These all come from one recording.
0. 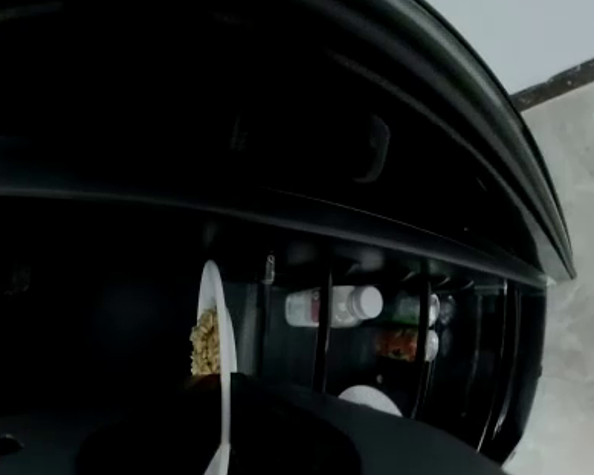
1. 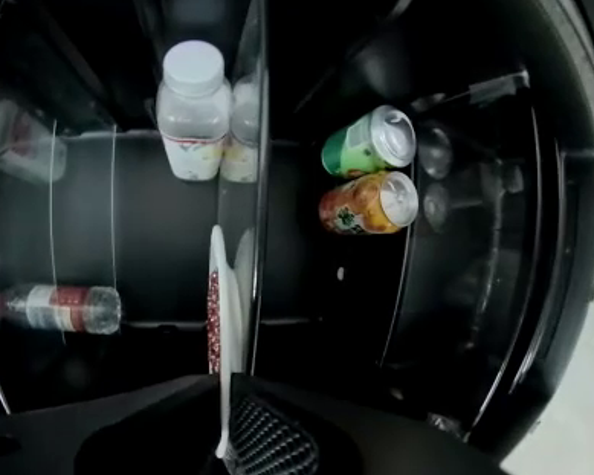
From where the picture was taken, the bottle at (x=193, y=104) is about 148 mm away.
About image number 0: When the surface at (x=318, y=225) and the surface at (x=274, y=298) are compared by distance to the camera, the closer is the surface at (x=318, y=225).
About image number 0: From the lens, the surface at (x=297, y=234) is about 105 mm away.
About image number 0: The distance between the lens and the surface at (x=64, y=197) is 56 mm.
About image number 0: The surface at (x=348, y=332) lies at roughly 453 mm from the camera.
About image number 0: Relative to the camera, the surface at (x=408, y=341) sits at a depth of 405 mm.
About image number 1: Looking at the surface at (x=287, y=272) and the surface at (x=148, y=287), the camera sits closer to the surface at (x=148, y=287).
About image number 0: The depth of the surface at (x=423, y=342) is 249 mm.
